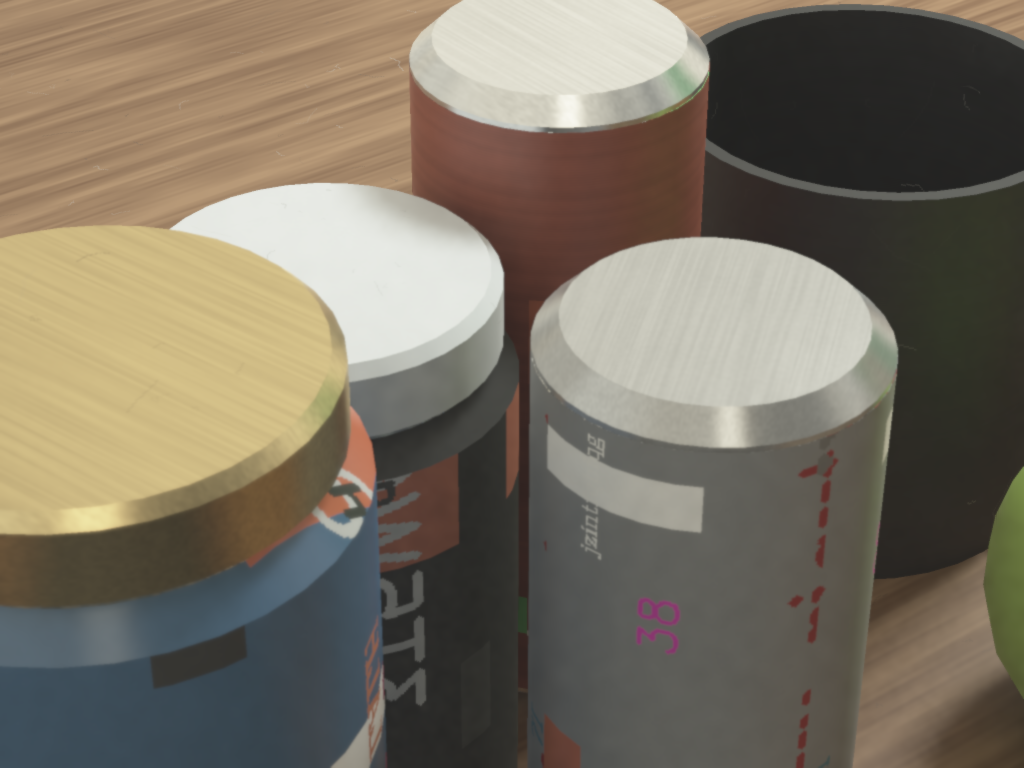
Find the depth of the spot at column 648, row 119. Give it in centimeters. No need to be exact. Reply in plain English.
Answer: Estimated at 40 cm.
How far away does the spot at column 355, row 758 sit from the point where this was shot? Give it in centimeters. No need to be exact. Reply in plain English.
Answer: That's 33 cm.
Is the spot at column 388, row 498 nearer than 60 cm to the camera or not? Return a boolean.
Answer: true
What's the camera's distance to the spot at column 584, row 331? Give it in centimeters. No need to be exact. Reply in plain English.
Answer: Around 34 cm.
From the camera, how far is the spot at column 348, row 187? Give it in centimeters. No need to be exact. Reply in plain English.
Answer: Roughly 41 cm.
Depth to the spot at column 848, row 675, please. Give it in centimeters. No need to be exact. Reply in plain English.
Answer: Looks like 36 cm.
